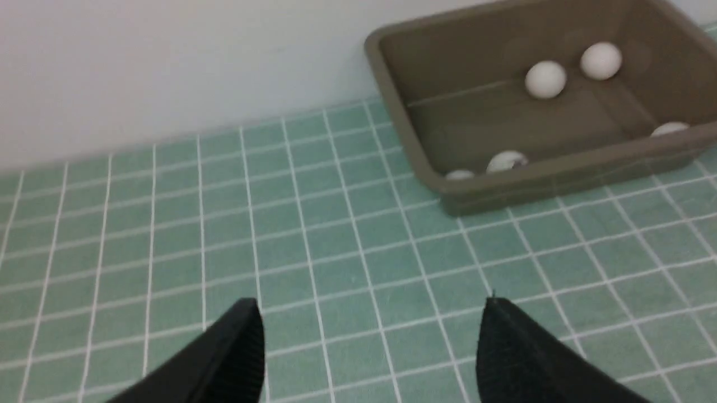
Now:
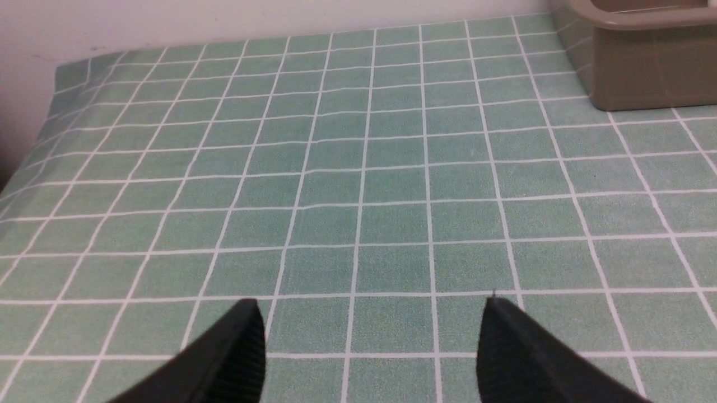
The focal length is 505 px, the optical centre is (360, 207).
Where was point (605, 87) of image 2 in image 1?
[452, 206]
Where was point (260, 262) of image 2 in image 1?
out of view
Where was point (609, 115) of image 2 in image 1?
[459, 221]
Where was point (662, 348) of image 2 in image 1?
out of view
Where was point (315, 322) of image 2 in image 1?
out of view
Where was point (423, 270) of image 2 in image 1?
out of view
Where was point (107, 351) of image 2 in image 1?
out of view
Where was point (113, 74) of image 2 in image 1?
out of view
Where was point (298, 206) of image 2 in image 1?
hidden
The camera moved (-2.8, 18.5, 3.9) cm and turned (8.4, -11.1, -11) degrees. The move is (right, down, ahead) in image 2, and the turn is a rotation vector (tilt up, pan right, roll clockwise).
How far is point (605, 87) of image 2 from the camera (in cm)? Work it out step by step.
Same point in image 1: (452, 206)
Lens distortion: small
With the camera's turn undone = (452, 206) rotated by (-8.4, 11.1, 11) degrees = (551, 311)
Shift in y = 311 - 87 = 224 px
Pixels from centre = 311 - 207 = 104 px
Depth = (focal length * move down - pixels from centre * move ahead) / shift = (505 * 18.5 - 104 * 3.9) / 224 = (9342.5 - 405.6) / 224 = 8936.9 / 224 = 39.9 cm
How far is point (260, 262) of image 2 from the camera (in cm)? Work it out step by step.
Same point in image 1: out of view, so can't triangulate
Estimated depth ≈ 34.9 cm
